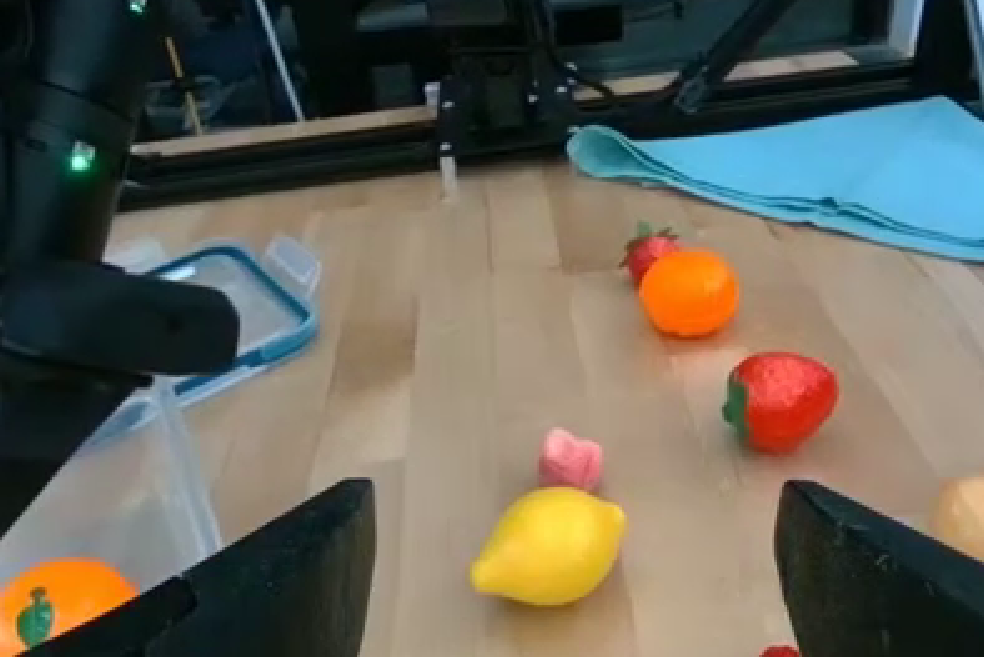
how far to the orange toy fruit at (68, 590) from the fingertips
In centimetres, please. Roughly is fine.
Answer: 25
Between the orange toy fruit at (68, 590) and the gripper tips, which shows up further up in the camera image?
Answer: the gripper tips
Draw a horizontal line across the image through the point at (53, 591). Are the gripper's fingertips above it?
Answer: yes
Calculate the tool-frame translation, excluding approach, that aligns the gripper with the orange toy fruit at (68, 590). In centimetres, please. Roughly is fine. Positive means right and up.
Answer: (-16, -11)
